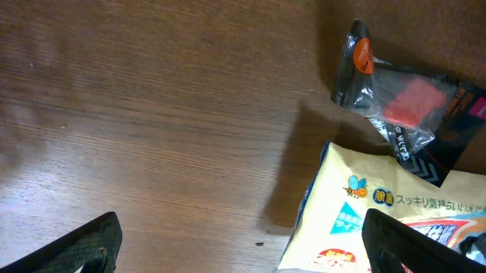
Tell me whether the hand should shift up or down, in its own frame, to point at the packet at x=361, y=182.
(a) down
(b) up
a
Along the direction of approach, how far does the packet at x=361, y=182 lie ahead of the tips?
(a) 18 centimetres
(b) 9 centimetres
b
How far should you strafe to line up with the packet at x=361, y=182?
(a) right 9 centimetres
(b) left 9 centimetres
a
